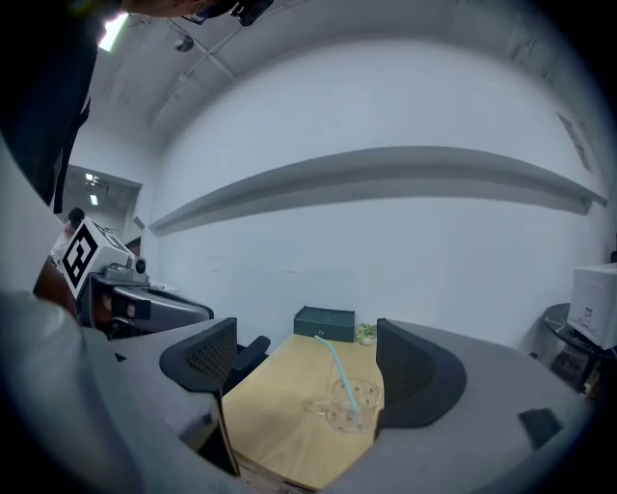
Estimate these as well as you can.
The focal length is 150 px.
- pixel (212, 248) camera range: 39 in
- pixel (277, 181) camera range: 30 in
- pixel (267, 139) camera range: 26 in
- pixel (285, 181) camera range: 30 in
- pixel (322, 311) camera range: 26 in
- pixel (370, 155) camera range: 21 in
